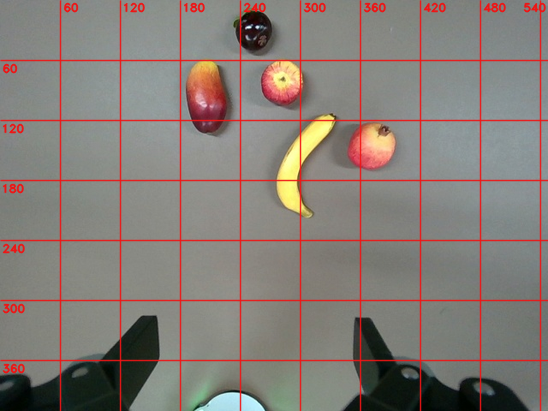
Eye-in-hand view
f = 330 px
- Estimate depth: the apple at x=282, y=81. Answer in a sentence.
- The camera is 53.4 cm from the apple at x=282, y=81.
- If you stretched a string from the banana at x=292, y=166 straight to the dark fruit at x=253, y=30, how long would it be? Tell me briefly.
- Straight line: 23.0 cm.
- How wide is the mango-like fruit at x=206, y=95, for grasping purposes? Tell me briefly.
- Close to 6.7 cm.
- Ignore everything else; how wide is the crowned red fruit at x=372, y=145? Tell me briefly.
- Somewhere near 7.4 cm.
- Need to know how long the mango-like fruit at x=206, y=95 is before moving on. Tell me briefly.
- Looks like 11.8 cm.
